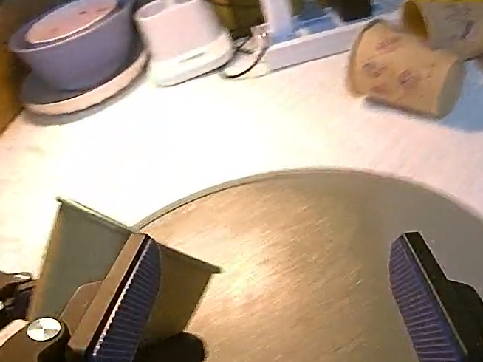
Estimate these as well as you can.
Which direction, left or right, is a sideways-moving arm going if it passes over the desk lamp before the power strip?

right

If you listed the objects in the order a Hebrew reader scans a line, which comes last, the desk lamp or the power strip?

the desk lamp

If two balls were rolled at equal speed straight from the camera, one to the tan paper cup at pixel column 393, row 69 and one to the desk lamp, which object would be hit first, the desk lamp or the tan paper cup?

the tan paper cup

